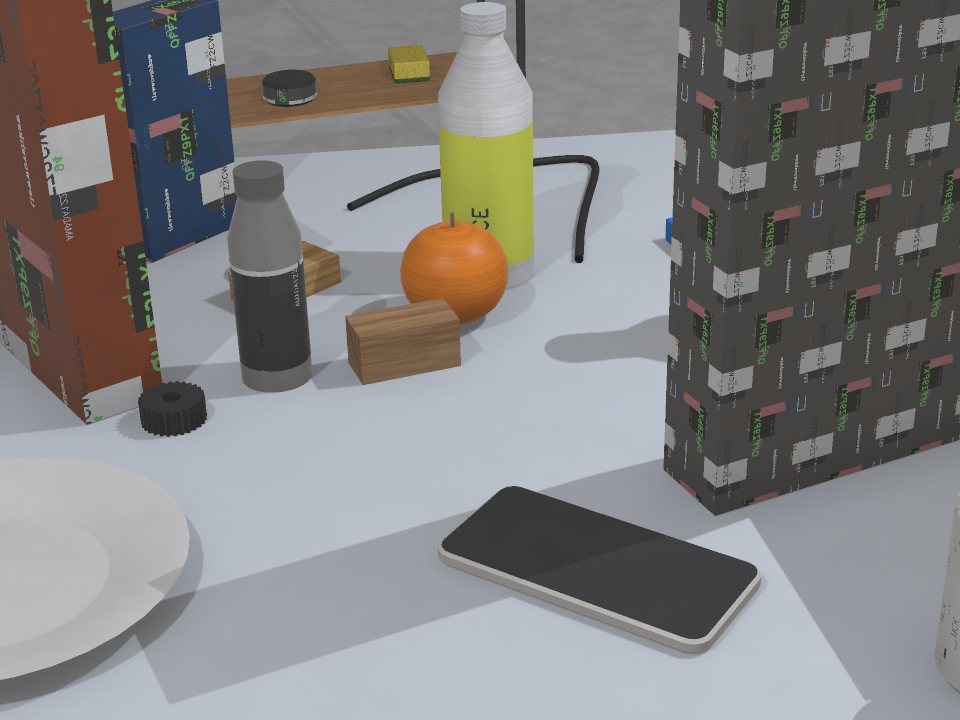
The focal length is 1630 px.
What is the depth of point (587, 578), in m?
0.825
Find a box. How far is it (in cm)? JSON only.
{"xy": [177, 121], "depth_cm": 117.0}
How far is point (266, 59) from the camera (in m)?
3.551
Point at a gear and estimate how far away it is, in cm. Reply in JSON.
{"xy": [172, 408], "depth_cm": 97.1}
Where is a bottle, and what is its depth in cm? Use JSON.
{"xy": [489, 139], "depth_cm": 108.2}
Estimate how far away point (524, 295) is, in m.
1.130
